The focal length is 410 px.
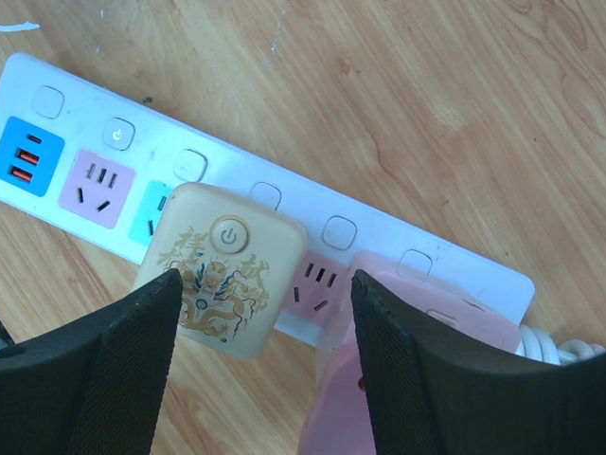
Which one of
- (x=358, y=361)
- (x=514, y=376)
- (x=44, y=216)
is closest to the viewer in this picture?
(x=514, y=376)

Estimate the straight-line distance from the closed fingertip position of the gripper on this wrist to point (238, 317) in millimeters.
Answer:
18

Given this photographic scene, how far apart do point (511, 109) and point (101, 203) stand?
0.233 m

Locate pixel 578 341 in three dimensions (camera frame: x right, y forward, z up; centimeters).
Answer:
(15.1, 23.1, -6.3)

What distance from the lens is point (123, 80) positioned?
0.236m

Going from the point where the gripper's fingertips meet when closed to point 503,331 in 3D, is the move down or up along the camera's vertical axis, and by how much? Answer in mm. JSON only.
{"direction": "down", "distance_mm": 20}

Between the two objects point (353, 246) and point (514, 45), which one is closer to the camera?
point (353, 246)

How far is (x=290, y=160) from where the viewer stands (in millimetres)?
238

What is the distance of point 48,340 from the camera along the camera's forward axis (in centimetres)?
8.2

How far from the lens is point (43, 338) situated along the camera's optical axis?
84 millimetres

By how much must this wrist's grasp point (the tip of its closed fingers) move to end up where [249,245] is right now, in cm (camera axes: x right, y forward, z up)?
(-0.6, 0.2, 1.2)

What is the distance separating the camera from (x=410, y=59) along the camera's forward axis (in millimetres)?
235

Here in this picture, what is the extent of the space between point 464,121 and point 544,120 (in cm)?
4.5

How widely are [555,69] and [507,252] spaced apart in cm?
10.7

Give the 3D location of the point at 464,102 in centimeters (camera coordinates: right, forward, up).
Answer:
(9.2, 23.6, 7.1)

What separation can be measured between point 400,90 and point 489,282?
11.6 centimetres

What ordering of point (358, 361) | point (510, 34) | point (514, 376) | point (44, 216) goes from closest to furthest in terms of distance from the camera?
point (514, 376) → point (358, 361) → point (44, 216) → point (510, 34)

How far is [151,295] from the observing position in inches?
4.51

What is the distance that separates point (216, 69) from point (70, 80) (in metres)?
0.079

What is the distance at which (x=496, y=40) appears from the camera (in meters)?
0.235

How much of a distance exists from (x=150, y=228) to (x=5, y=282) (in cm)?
11.5

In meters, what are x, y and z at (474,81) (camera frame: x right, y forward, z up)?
(0.098, 0.236, 0.083)

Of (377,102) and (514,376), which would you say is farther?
(377,102)

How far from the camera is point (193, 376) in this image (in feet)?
0.799

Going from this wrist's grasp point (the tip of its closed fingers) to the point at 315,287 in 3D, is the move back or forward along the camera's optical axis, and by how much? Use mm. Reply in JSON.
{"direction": "forward", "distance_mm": 61}

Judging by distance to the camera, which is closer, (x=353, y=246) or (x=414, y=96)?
(x=353, y=246)

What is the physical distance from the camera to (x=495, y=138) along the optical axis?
23.7 centimetres
